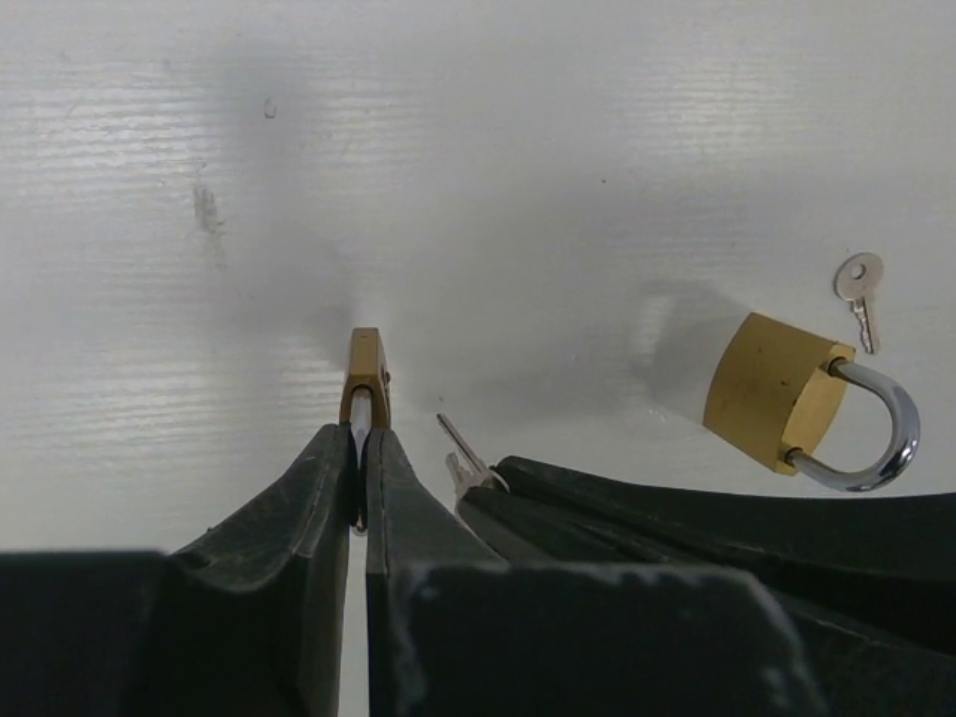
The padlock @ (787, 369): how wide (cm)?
4.7 centimeters
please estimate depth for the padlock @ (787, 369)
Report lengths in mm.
218 millimeters
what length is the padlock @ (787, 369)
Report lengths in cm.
6.8 centimeters
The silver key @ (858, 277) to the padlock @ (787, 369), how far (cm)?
6.1 centimeters
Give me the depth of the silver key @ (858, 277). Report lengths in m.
0.244 meters
